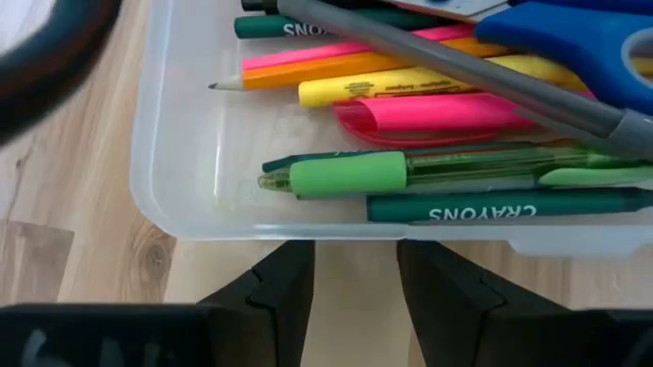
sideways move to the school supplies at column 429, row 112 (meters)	0.02 to the right
